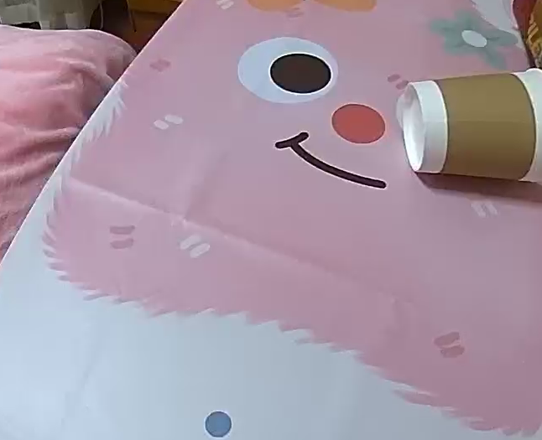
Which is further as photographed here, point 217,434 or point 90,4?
point 90,4

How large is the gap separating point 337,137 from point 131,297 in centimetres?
18.5

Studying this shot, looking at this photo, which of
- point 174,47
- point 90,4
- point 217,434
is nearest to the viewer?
point 217,434

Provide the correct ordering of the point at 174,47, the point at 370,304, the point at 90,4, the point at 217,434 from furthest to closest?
1. the point at 90,4
2. the point at 174,47
3. the point at 370,304
4. the point at 217,434

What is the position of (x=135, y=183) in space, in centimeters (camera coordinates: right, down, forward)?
(-9.5, -2.7, 35.3)

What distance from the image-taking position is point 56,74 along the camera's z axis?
23.33 inches

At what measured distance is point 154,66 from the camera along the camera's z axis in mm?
412

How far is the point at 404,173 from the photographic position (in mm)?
361

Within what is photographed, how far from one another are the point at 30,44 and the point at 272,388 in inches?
23.36

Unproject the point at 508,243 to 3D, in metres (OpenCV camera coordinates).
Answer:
(0.167, 0.012, 0.336)

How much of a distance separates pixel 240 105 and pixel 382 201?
131mm

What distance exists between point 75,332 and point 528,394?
290 mm

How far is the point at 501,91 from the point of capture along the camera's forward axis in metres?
0.307

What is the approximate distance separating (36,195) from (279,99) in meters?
0.317

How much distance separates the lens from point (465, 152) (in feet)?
1.032

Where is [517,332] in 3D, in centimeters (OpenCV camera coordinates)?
(16.1, 6.9, 30.4)

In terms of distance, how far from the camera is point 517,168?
0.312m

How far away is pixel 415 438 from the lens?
270 millimetres

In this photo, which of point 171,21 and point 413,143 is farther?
point 171,21

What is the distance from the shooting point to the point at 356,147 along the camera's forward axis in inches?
14.60

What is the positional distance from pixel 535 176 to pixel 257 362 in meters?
0.219

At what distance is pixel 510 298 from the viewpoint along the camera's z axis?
315 millimetres

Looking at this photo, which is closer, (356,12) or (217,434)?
(217,434)
